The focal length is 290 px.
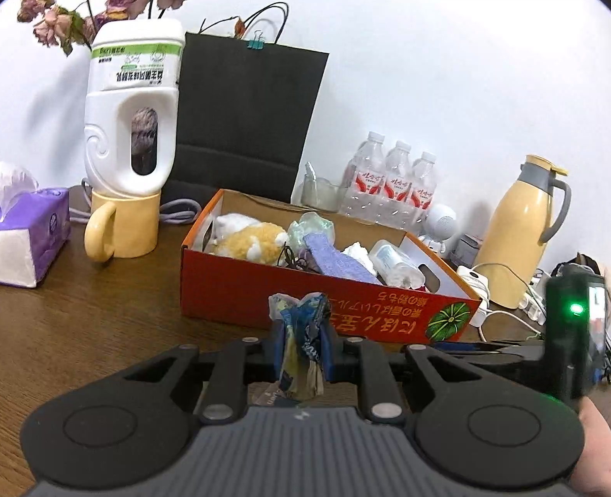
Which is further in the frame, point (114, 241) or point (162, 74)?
point (114, 241)

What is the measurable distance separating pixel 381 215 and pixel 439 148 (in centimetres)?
21.5

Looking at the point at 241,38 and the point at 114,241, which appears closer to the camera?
the point at 114,241

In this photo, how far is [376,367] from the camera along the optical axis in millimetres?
80

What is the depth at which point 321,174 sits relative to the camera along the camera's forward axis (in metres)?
0.577

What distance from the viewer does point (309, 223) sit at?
41.0 cm

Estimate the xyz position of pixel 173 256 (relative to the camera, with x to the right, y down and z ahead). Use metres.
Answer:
(-0.168, 0.009, 0.341)

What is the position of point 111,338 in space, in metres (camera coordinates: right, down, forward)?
(-0.161, 0.074, 0.193)

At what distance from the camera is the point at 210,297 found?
24.3 cm

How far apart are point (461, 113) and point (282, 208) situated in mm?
469

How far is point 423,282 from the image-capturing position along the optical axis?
0.406 meters

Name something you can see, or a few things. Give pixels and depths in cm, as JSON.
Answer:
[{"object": "crumpled wrapper", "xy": [301, 345], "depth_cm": 13.0}, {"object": "red box", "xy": [246, 292], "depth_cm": 24.3}]

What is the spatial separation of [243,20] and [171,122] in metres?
0.303

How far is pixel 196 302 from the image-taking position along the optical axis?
0.243 metres

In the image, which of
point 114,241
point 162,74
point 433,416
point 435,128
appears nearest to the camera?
point 433,416

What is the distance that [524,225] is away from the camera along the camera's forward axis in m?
0.432

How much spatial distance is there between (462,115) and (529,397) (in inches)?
26.18

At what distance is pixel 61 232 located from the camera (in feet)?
0.856
